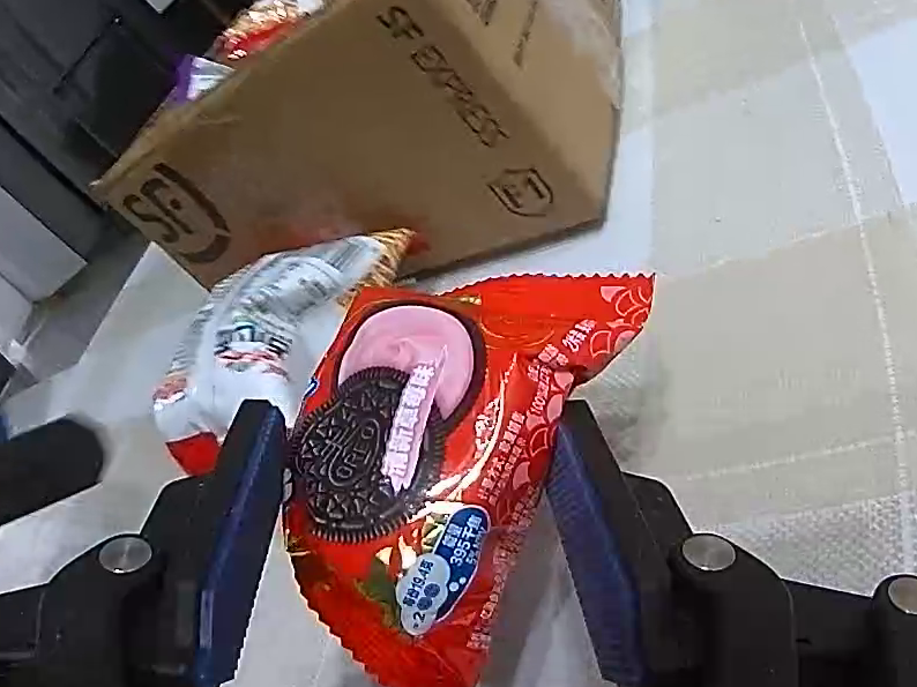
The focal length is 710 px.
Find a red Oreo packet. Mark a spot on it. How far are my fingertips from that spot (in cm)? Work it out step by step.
Where the fingertips would meet: at (416, 444), depth ≈ 12.9 cm
Red Oreo packet: at (422, 443), depth ≈ 11.6 cm
Ahead = object depth - fingertip depth = 11.6 - 12.9 = -1.3 cm
Right of the fingertips ≈ 0.1 cm
Down from the fingertips ≈ -0.4 cm
Distance = √(ahead² + right² + down²) = √((-1.3)² + 0.1² + (-0.4)²) = 1.4 cm
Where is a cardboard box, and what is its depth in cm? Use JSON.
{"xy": [453, 94], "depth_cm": 21.5}
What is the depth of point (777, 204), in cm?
20.4
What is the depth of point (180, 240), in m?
0.328
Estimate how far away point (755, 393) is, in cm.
16.9
